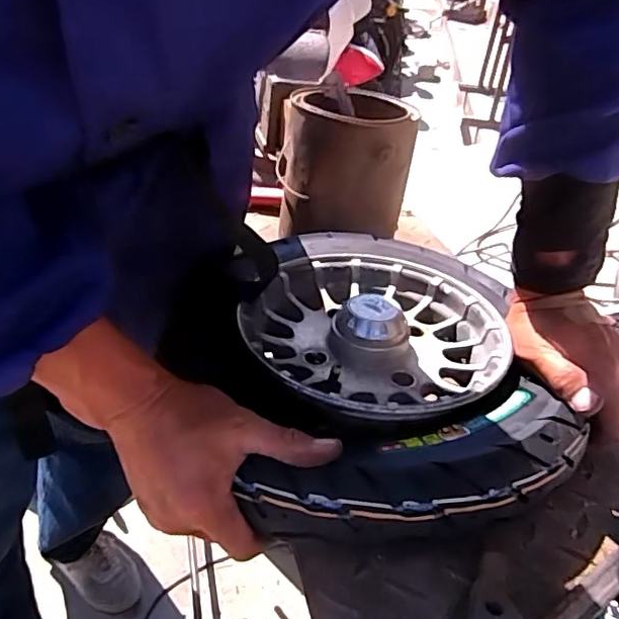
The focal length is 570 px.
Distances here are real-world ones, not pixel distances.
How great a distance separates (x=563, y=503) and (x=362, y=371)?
17.7cm

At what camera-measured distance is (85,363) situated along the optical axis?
12.56 inches

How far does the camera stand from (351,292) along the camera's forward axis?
1.790ft

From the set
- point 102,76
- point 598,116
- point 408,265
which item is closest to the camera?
point 102,76

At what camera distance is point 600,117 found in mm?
371

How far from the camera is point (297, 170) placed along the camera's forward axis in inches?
24.35

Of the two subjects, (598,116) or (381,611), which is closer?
(381,611)

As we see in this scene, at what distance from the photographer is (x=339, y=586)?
33.6 cm

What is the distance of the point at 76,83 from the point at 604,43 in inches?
12.02

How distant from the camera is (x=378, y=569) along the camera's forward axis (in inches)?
13.88

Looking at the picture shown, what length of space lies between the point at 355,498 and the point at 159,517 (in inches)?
4.76

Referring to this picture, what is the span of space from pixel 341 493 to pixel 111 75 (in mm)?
249

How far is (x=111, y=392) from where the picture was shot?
12.94 inches

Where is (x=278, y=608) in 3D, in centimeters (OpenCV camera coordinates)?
(-5.9, 54.9, 99.9)

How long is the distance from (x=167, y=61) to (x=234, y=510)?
249mm

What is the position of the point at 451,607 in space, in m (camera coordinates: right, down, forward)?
(0.086, 0.182, 0.337)

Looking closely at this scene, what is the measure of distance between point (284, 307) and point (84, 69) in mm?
307

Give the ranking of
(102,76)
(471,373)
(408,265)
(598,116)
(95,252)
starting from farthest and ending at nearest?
(408,265) → (471,373) → (598,116) → (95,252) → (102,76)

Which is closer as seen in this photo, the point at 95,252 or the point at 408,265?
the point at 95,252

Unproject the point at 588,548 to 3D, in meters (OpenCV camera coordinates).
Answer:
(0.193, 0.168, 0.393)

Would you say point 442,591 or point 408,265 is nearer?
point 442,591

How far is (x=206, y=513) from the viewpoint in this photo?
0.325 m

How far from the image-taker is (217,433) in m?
0.346
